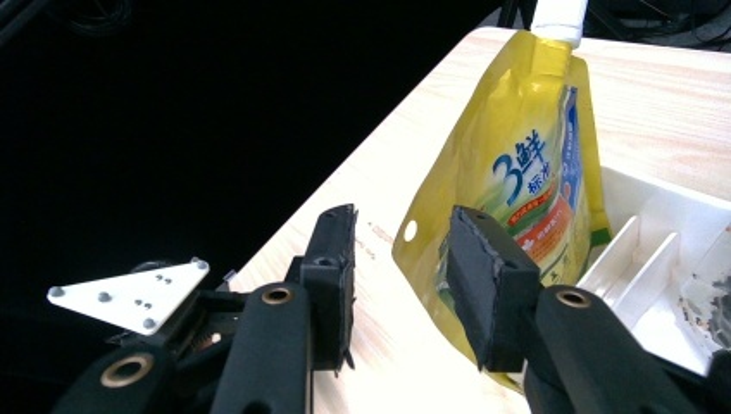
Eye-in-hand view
### Is the spot at pixel 223,171 more than 2000 mm from where the picture was taken?
no

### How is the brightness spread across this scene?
The tabletop is brightly lit, while the area beyond its edge on the left is almost completely black.

### Estimate the camera's range to the pouch at 518,173. Give it in mm.
167 mm

### If I drew a straight line from the spot at pixel 388,26 to the pouch at 518,173, how long would it be in mm?
1030 mm

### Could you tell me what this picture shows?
A black two-fingered gripper is held over a light wood-look tabletop, near a yellow pouch with a white cap and a white divided container.

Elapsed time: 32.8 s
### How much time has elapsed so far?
The elapsed time is 32.8 seconds.

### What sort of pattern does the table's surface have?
It has a pale wood-grain pattern.

